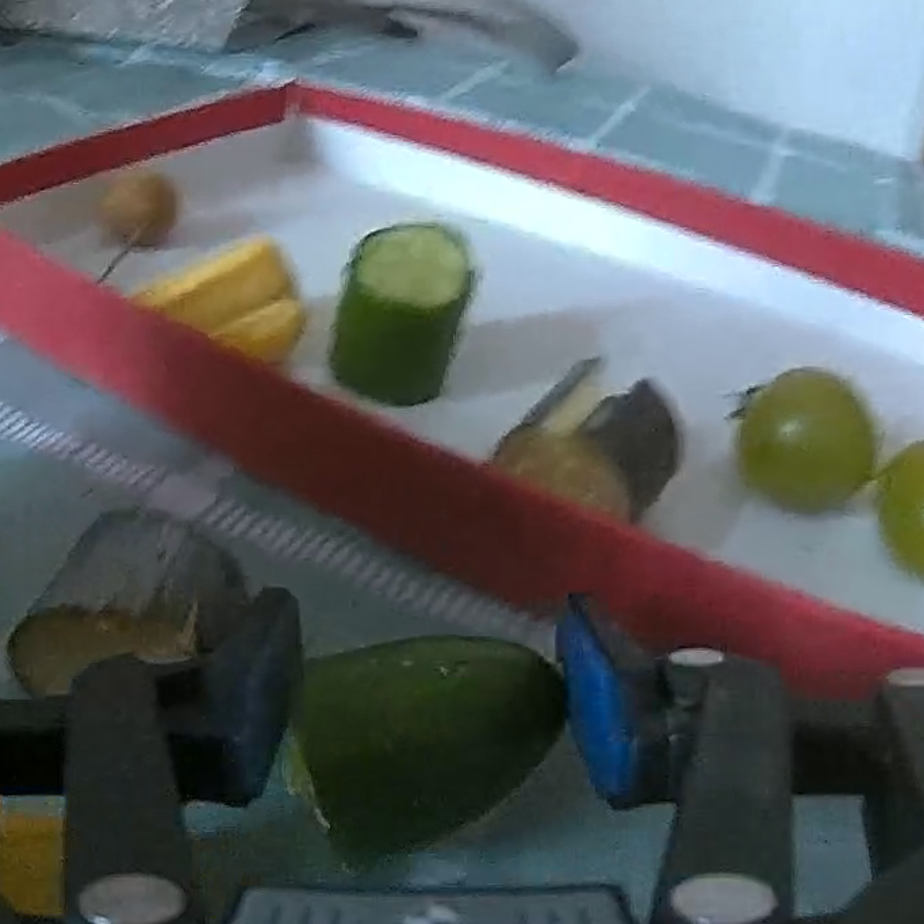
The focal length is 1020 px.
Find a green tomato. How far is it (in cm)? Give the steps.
Location: (806, 440)
Opposite edges: (806, 368), (806, 513)
Apparent size = 513 - 368 = 145 px
Physical size ≈ 3.5 cm
Distance from the camera = focal length · physical size / apparent size = 1020 · 3.5 / 145 = 24.6 cm
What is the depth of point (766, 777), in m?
0.071
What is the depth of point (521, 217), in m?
0.376
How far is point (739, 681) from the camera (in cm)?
8.9
